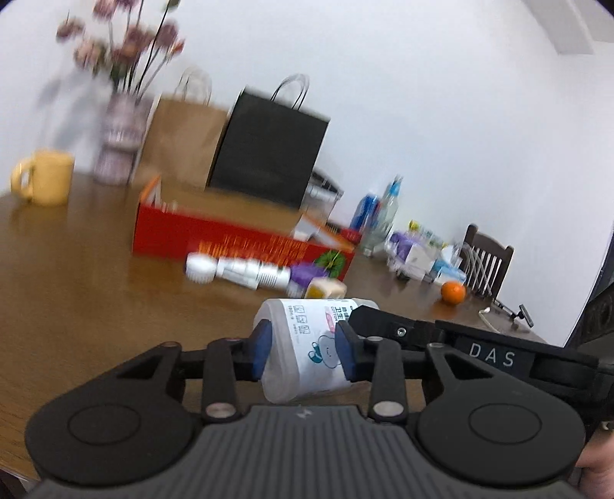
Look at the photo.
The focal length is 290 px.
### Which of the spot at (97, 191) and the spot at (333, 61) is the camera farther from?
The spot at (333, 61)

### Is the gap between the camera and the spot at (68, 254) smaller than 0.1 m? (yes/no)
No

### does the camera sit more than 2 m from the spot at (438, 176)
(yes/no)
No

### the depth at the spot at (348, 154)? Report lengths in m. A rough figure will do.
0.88 m

